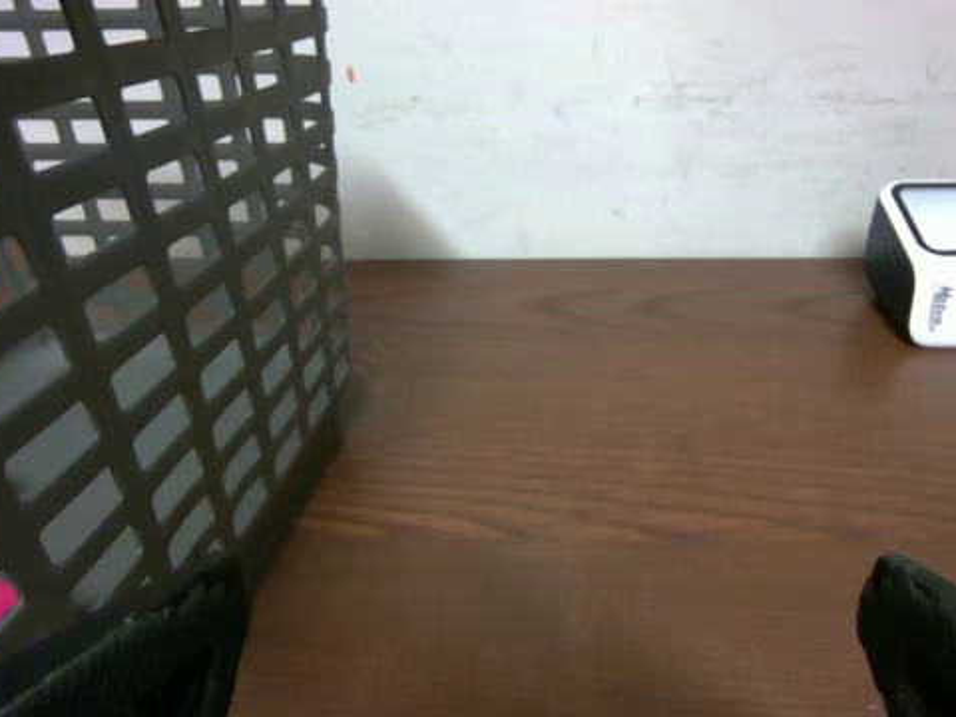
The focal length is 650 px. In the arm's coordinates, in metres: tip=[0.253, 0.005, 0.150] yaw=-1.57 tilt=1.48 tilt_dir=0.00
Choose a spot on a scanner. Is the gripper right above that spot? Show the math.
Scanner: at (953, 263)
Where the gripper would land: below the picture
Error right in the picture: about 0.270 m
Error up in the picture: about 0.340 m
Picture right, in the arm's axes = (cos(yaw), sin(yaw)) = (cos(-1.57), sin(-1.57)) = (0.001, -1.000)
Picture up, in the arm's axes = (-sin(yaw), cos(yaw)) = (1.000, 0.001)
Move = error right * picture right + error up * picture up = 0.270 * (0.001, -1.000) + 0.340 * (1.000, 0.001) = (0.340, -0.270) m
New position = tip + move = (0.253, 0.005) + (0.340, -0.270) = (0.593, -0.265) m
Length of the move = sqrt(0.340^2 + (-0.270)^2) = 0.434 m
Lined up (within 0.02 m)? 0.434 >= 0.02, so no
